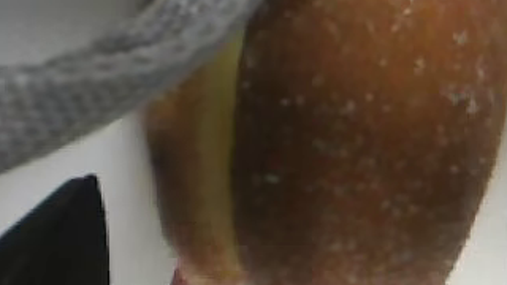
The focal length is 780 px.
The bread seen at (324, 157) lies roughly 1.1cm from the fingertips.
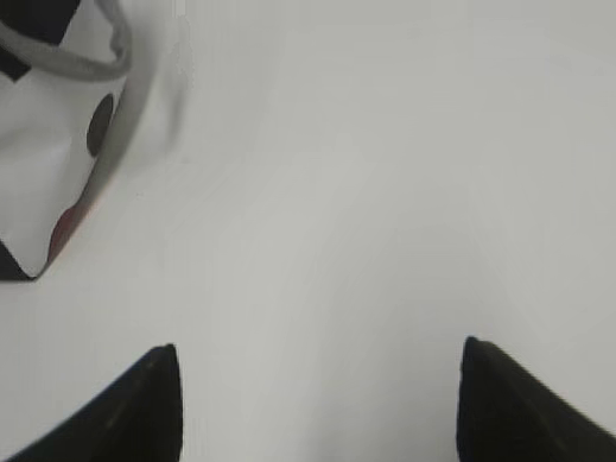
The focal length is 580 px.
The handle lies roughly 30.3cm from the fingertips.
